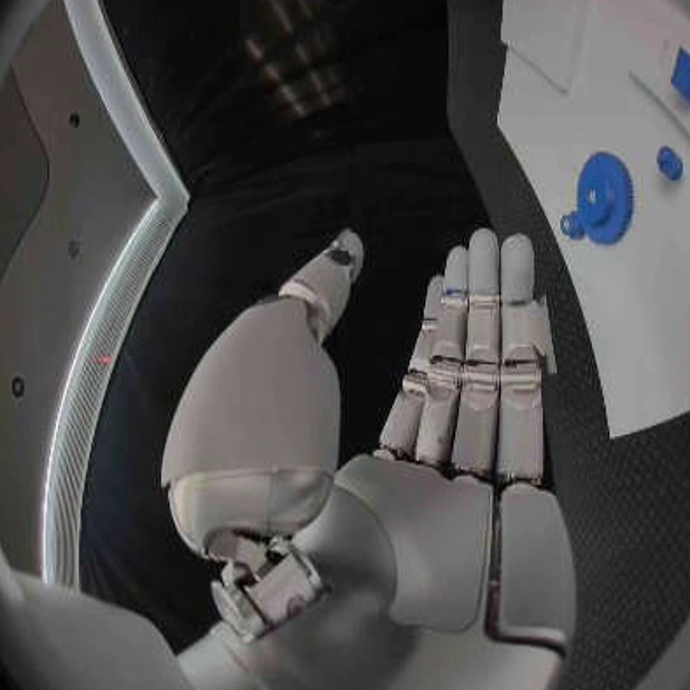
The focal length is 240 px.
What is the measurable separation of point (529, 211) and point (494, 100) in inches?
6.51

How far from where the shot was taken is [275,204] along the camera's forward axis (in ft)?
3.97

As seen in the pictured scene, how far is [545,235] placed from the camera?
0.680ft

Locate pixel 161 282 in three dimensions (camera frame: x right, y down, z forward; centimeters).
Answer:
(-126.1, -31.2, 132.7)

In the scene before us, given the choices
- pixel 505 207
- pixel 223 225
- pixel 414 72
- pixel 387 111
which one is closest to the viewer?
pixel 505 207

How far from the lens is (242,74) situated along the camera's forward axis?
86.0 cm

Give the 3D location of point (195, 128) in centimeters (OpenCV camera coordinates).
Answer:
(-102.9, -111.6, 112.9)

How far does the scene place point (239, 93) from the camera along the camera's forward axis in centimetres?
96.6

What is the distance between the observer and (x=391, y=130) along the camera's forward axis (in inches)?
43.36

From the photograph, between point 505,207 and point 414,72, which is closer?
point 505,207

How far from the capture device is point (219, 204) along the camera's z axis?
1.42 m

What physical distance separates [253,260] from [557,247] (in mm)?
1169

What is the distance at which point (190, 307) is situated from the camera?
1129 millimetres

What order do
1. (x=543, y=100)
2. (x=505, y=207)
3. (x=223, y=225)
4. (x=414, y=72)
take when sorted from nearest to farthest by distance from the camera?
(x=543, y=100) < (x=505, y=207) < (x=414, y=72) < (x=223, y=225)

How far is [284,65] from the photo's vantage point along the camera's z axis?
83.2 centimetres

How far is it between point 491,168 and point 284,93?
123.2 cm

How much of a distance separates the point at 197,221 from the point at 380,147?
4.397 ft

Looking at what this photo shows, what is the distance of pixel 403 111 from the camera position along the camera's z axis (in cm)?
98.9

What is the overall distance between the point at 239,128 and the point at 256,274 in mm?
860

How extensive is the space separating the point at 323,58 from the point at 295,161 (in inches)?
23.21

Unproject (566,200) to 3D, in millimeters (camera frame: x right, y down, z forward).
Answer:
(225, -114, 154)

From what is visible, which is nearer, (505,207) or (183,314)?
(505,207)

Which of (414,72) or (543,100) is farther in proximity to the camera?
(414,72)
